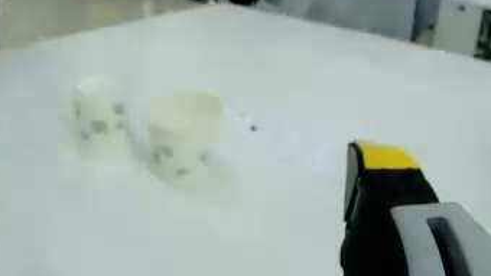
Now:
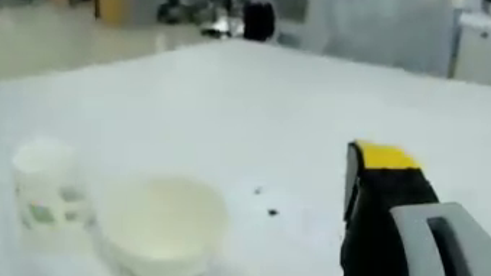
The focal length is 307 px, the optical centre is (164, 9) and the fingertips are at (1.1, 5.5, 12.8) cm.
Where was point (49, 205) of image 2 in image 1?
[104, 119]
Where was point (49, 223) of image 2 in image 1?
[103, 132]
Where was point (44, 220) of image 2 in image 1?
[99, 130]
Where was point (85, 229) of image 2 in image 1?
[125, 138]
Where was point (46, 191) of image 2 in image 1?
[100, 109]
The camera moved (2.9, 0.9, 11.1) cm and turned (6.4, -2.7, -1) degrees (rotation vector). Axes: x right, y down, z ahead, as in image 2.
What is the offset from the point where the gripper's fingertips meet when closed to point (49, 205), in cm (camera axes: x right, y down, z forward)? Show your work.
In image 1: (104, 119)
Lens distortion: too large to triangulate
Depth ~ 16.3 cm
Right of the camera ~ -7.6 cm
Down from the camera ~ 13.1 cm
Offset = (right, down, depth) - fingertips = (-7.6, 13.1, 16.3) - (1.1, 5.5, 12.8) = (-8.7, 7.6, 3.5) cm
If I closed now, would that point be between the fingertips? no
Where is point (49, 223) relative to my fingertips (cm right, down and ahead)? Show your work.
In image 1: (103, 132)
Lens distortion: too large to triangulate
Depth ~ 16.6 cm
Right of the camera ~ -8.1 cm
Down from the camera ~ 15.1 cm
Offset = (right, down, depth) - fingertips = (-8.1, 15.1, 16.6) - (1.1, 5.5, 12.8) = (-9.2, 9.6, 3.8) cm
If I closed now, would that point be between the fingertips? no
